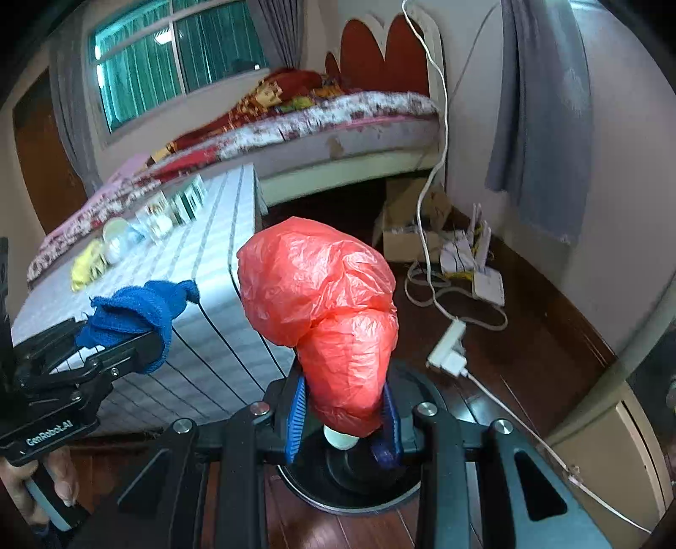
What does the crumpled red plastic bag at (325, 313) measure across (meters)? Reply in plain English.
In reality, the crumpled red plastic bag at (325, 313) is 0.052 m wide.

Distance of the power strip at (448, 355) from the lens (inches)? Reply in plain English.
The estimated depth of the power strip at (448, 355) from the camera is 21.7 in.

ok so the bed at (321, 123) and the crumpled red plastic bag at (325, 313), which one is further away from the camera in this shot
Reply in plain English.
Of the two, the bed at (321, 123) and the crumpled red plastic bag at (325, 313), the farther is the bed.

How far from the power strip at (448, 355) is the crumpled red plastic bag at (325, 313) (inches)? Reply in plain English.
Going straight from the crumpled red plastic bag at (325, 313) to the power strip at (448, 355) covers 21.3 in.

